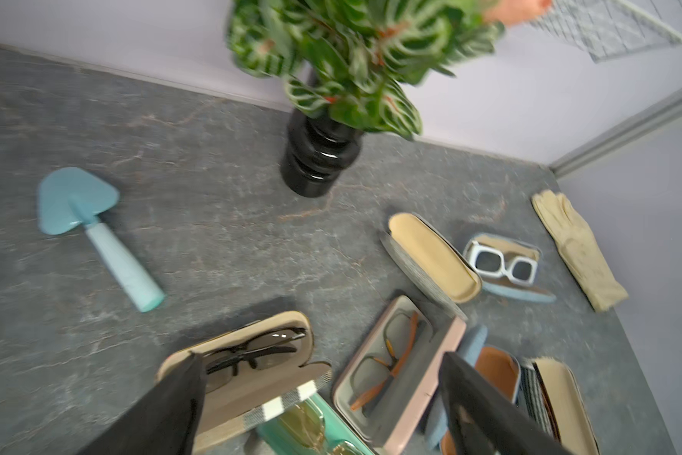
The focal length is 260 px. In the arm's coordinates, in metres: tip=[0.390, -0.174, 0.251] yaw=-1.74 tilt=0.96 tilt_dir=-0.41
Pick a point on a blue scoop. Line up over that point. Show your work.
Blue scoop: pixel (73, 196)
Spot straight below the gripper: (253, 359)
Error right in the picture ≈ -0.211 m
Error up in the picture ≈ 0.154 m
Picture right, in the arm's axes = (cos(yaw), sin(yaw)) = (cos(-1.74), sin(-1.74)) = (-0.168, -0.986)
Picture up, in the arm's axes = (-sin(yaw), cos(yaw)) = (0.986, -0.168)
Move = error right · picture right + error up · picture up = -0.211 · (-0.168, -0.986) + 0.154 · (0.986, -0.168) = (0.187, 0.182) m
New position = tip + move = (0.390, -0.174) + (0.187, 0.182) = (0.577, 0.008) m
Distance to move = √(0.187² + 0.182²) = 0.261 m
Already lined up (within 0.02 m)? 0.261 ≥ 0.02, so no
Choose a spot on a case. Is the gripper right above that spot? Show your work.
Case: pixel (386, 428)
Spot straight below the gripper: (253, 359)
Error right in the picture ≈ 0.139 m
Error up in the picture ≈ -0.061 m
Picture right, in the arm's axes = (cos(yaw), sin(yaw)) = (cos(-1.74), sin(-1.74)) = (-0.168, -0.986)
Picture up, in the arm's axes = (-sin(yaw), cos(yaw)) = (0.986, -0.168)
Move = error right · picture right + error up · picture up = 0.139 · (-0.168, -0.986) + (-0.061) · (0.986, -0.168) = (-0.083, -0.127) m
New position = tip + move = (0.390, -0.174) + (-0.083, -0.127) = (0.307, -0.301) m
Distance to move = √((-0.083)² + (-0.127)²) = 0.152 m
Lined up (within 0.02 m)? 0.152 ≥ 0.02, so no
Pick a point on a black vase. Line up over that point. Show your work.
Black vase: pixel (325, 145)
Spot straight below the gripper: (253, 359)
Error right in the picture ≈ 0.056 m
Error up in the picture ≈ 0.223 m
Picture right, in the arm's axes = (cos(yaw), sin(yaw)) = (cos(-1.74), sin(-1.74)) = (-0.168, -0.986)
Picture up, in the arm's axes = (-sin(yaw), cos(yaw)) = (0.986, -0.168)
Move = error right · picture right + error up · picture up = 0.056 · (-0.168, -0.986) + 0.223 · (0.986, -0.168) = (0.210, -0.093) m
New position = tip + move = (0.390, -0.174) + (0.210, -0.093) = (0.600, -0.267) m
Distance to move = √(0.210² + (-0.093)²) = 0.230 m
Already lined up (within 0.02 m)? 0.230 ≥ 0.02, so no
